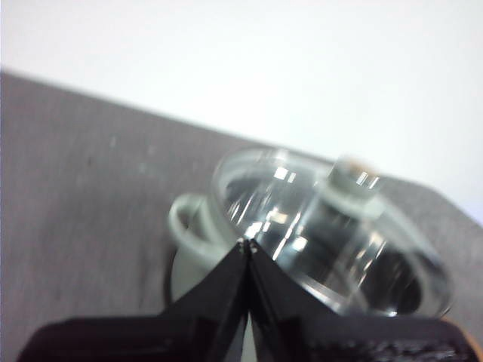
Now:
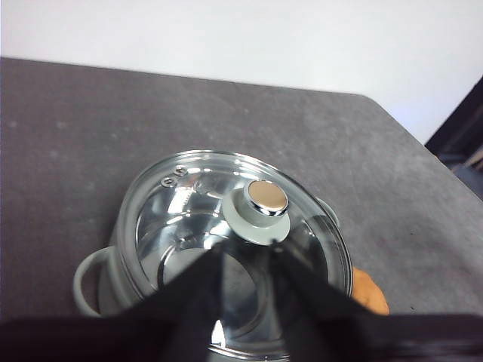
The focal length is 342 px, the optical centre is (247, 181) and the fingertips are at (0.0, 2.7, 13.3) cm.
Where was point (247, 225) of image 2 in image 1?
[343, 194]
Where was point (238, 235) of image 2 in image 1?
[333, 206]
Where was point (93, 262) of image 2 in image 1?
[186, 207]
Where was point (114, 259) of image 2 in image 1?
[206, 206]
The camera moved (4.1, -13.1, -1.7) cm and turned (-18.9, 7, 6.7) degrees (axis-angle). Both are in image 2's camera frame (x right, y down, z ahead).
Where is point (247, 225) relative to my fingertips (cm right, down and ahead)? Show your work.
Same point in image 1: (343, 194)
Lens distortion: small
With the camera's turn undone = (343, 194) rotated by (18.9, -7, -6.7) degrees = (297, 70)
Parallax in y = 70 - 225 = -155 px
Pixels from centre = 70 - 181 = -111 px
Depth = (focal length * move down - pixels from centre * move ahead) / parallax = (342 * (-13.1) - (-111) * (-1.7)) / (-155) = (-4480.2 - 188.7) / (-155) = -4668.9 / (-155) = 30.1 cm
Right of the camera = (x - centre x) * depth / focal length = (247 - 247) * 30.1 / 342 = 0.0 cm
Down from the camera = (y - centre y) * depth / focal length = (225 - 181) * 30.1 / 342 = 3.9 cm
Offset = (right, down, depth) - fingertips = (0.0, 3.9, 30.1) - (0.0, 2.7, 13.3) = (0.0, 1.2, 16.8) cm
Between the fingers? no
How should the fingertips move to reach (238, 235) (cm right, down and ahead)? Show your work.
Same point in image 1: (333, 206)
Lens distortion: small
With the camera's turn undone = (333, 206) rotated by (18.9, -7, -6.7) degrees = (287, 84)
Parallax in y = 84 - 235 = -151 px
Pixels from centre = 84 - 181 = -97 px
Depth = (focal length * move down - pixels from centre * move ahead) / parallax = (342 * (-13.1) - (-97) * (-1.7)) / (-151) = (-4480.2 - 164.9) / (-151) = -4645.1 / (-151) = 30.8 cm
Right of the camera = (x - centre x) * depth / focal length = (238 - 247) * 30.8 / 342 = -0.8 cm
Down from the camera = (y - centre y) * depth / focal length = (235 - 181) * 30.8 / 342 = 4.9 cm
Offset = (right, down, depth) - fingertips = (-0.8, 4.9, 30.8) - (0.0, 2.7, 13.3) = (-0.8, 2.2, 17.5) cm
Between the fingers? no
